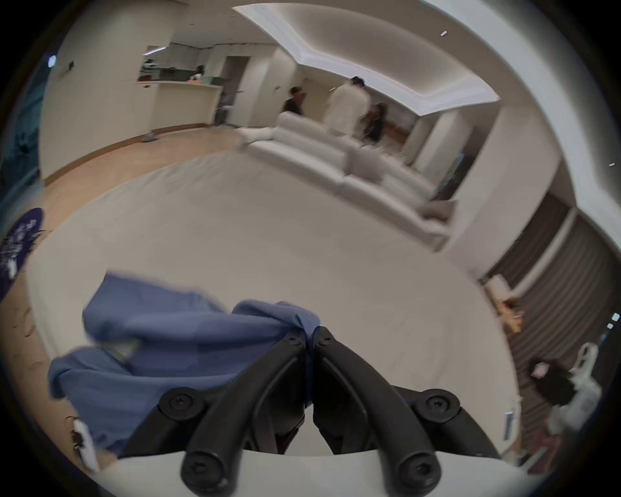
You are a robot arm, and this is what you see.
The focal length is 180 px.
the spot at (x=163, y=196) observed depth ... 428 millimeters
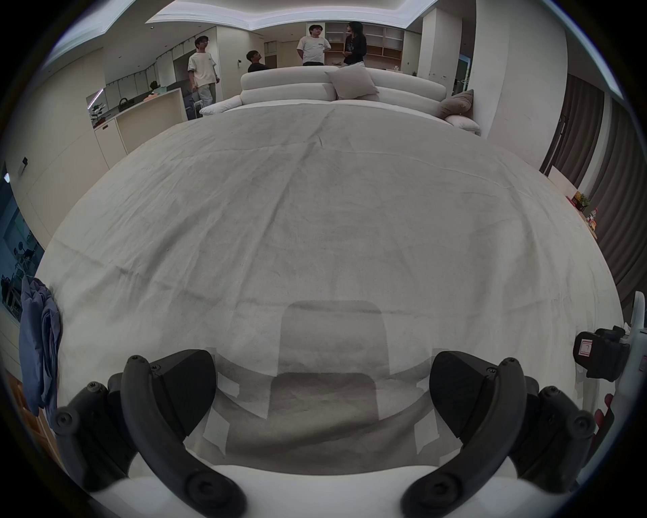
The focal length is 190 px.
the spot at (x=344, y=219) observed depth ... 131 millimeters
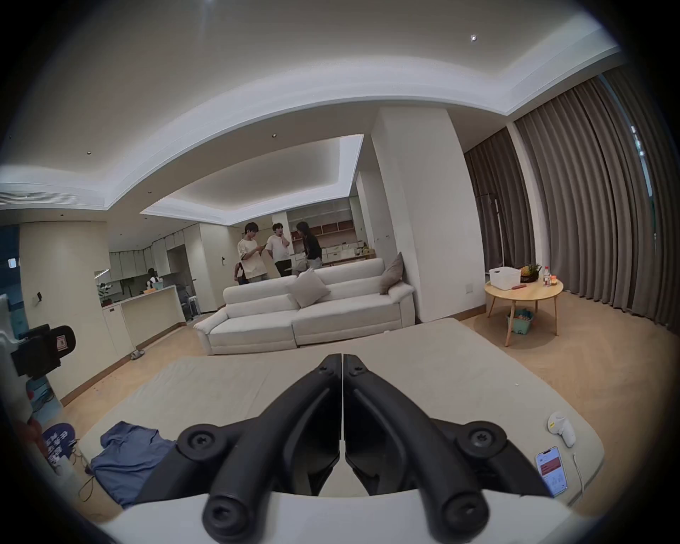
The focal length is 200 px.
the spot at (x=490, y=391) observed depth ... 464 millimeters
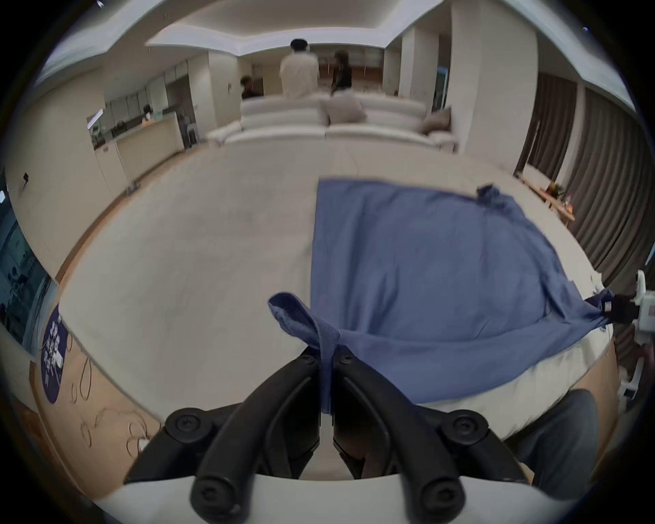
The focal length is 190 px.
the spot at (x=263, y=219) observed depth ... 339 millimeters
